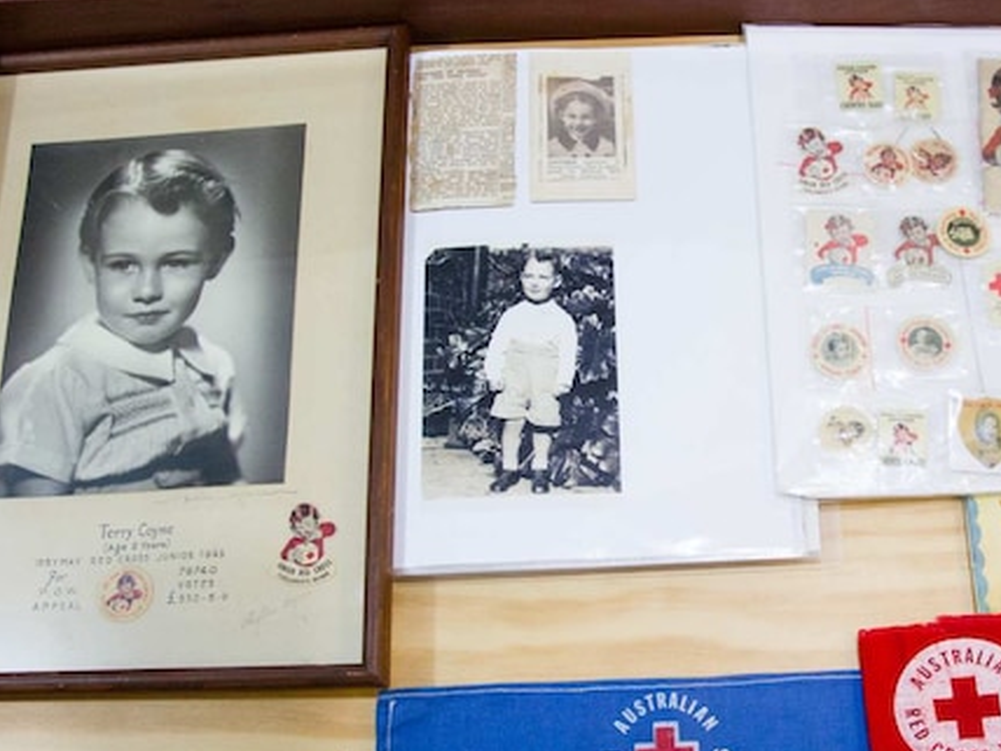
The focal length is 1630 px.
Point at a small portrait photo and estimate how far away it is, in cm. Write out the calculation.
Location: (153, 317)
Opposite edges: (87, 490), (218, 134)
Span in the image = sqrt((218 - 87)^2 + (490 - 134)^2) = 379 px
True span ≈ 17.5 cm
Distance from the camera = focal length * true span / span in the image = 1630 * 17.5 / 379 = 75.3 cm
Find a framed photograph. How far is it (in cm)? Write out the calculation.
Location: (155, 377)
Opposite edges: (66, 686), (258, 40)
Span in the image = sqrt((258 - 66)^2 + (686 - 40)^2) = 674 px
True span ≈ 30.6 cm
Distance from the camera = focal length * true span / span in the image = 1630 * 30.6 / 674 = 74.0 cm
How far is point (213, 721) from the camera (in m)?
0.715
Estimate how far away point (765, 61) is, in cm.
81.2
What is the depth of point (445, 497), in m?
0.741
